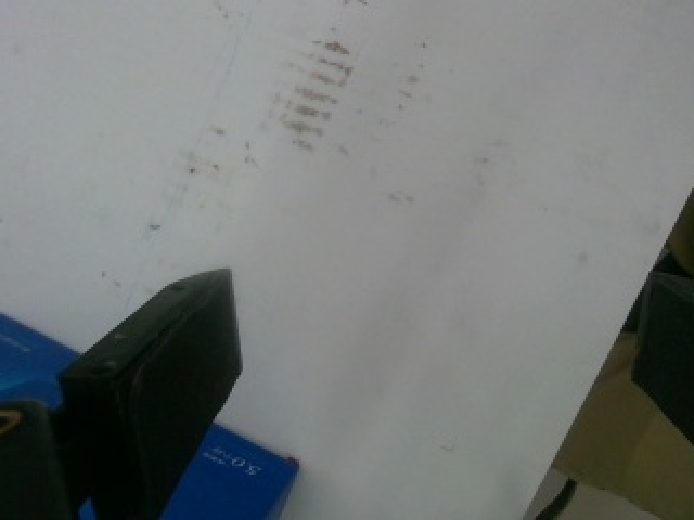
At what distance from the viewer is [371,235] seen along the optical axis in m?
0.307

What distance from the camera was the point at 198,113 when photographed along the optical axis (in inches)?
12.89

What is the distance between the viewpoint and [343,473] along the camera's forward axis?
31.4cm

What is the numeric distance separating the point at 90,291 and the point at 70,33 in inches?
7.10

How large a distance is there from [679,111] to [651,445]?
0.290m

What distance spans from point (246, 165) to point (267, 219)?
0.129 feet

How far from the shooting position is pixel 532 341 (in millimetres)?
289

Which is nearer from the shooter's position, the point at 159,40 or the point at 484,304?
the point at 484,304

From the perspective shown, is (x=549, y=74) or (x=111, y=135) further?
(x=111, y=135)

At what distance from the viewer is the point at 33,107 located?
1.151 feet

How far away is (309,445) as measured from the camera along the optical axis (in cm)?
31.7

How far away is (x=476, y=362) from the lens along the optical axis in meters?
0.296

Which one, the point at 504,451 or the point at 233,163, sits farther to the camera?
the point at 233,163

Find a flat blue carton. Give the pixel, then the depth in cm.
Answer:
[237,477], 28.0 cm

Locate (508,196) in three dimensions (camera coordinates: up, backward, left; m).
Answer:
(0.040, -0.290, -0.103)

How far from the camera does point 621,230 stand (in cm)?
27.8

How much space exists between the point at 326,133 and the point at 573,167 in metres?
0.159

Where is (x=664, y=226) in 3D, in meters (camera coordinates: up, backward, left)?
(0.021, -0.273, -0.196)
